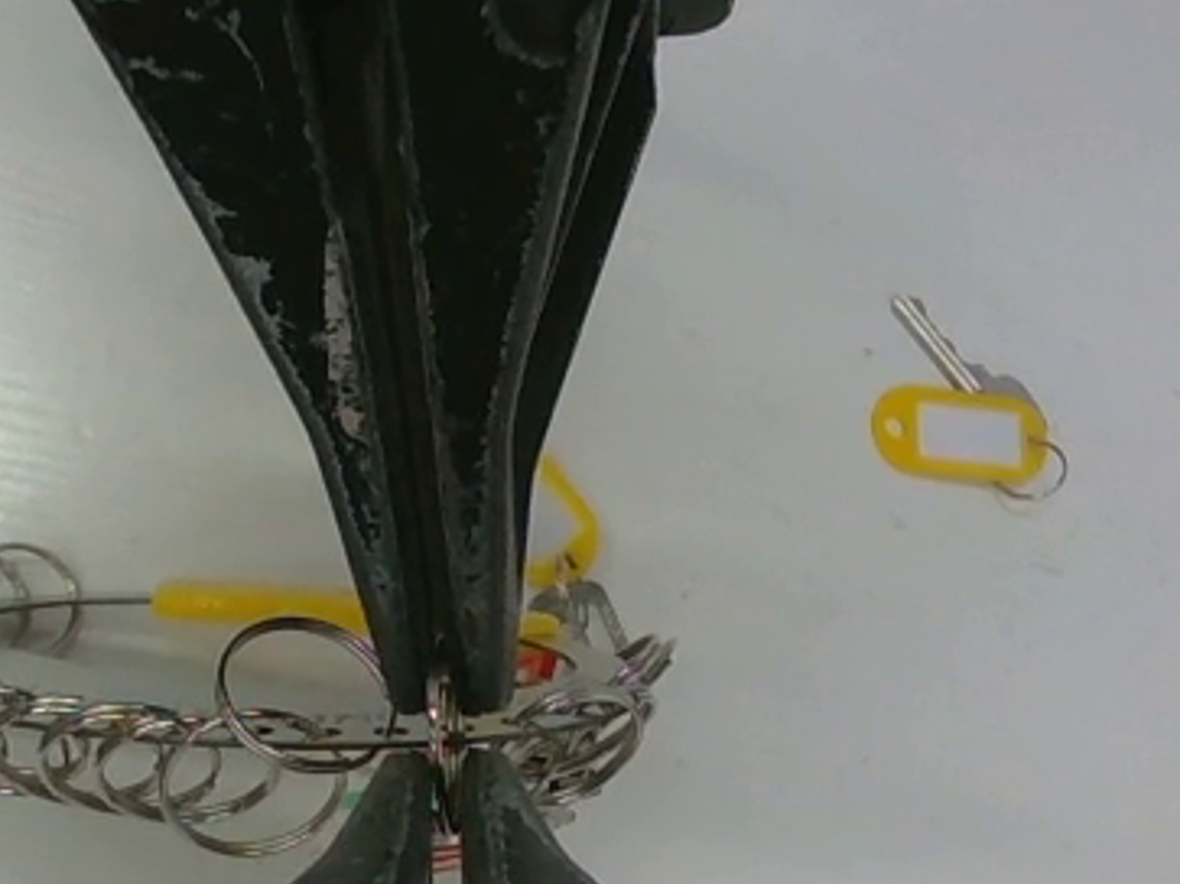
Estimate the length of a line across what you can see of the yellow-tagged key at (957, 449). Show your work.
Actual span ~ 2.2 cm
Edge pixels: (954, 480), (963, 396)
Span in the image = sqrt((963 - 954)**2 + (480 - 396)**2) = 84 px
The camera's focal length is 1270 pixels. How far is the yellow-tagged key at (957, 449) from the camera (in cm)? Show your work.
Depth = focal length * actual span / span in the image = 1270 * 2.2 / 84 = 33.3 cm
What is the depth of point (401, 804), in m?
0.122
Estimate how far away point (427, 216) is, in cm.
10.3
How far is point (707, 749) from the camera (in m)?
0.279
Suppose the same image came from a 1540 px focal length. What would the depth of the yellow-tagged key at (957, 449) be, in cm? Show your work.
Depth = focal length * actual span / span in the image = 1540 * 2.2 / 84 = 40.3 cm
